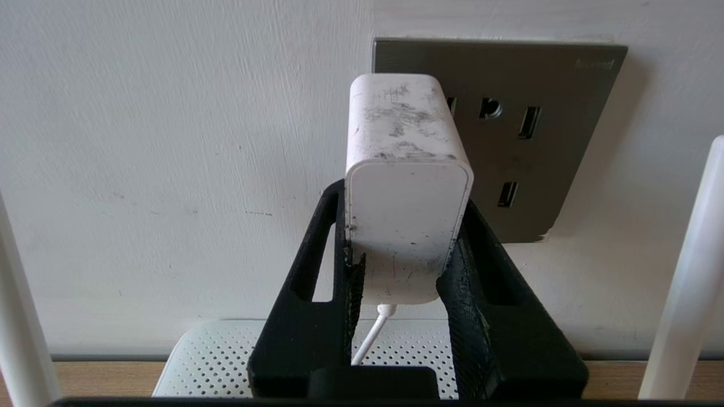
To make the white adapter as far from the camera as the wall socket, which way would the white adapter need to move, toward the camera or away from the camera?
[a] away from the camera
[b] toward the camera
Answer:
[a]
To keep a tool well away from the white adapter, on which side of the wall socket should it wait, right or left in the image?
[a] left
[b] right
Answer:
[b]
The white adapter is not as close as the wall socket to which side edge of the photo, left or right?
[a] right
[b] left
Answer:
[a]
Scanning the photo from top to bottom, do you reach the wall socket after the white adapter?
[a] yes
[b] no
Answer:
[b]
If someone denied that the white adapter is nearer the camera than the wall socket, would they be wrong or right?
[a] right
[b] wrong
Answer:
[b]
